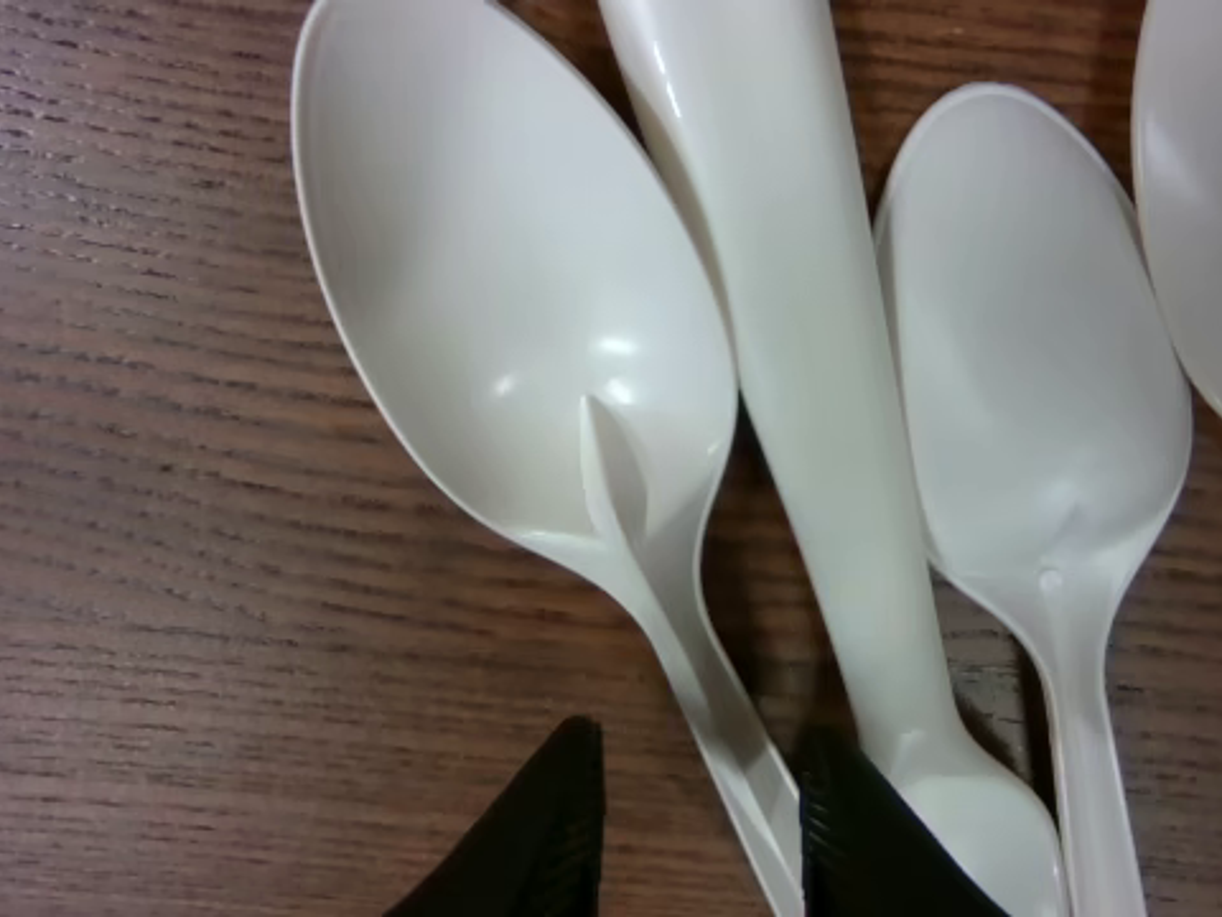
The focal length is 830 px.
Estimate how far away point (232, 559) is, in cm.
10.1
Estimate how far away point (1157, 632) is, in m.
0.108
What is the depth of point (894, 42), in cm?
8.8
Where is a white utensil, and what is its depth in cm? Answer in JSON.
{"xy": [530, 319], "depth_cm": 8.6}
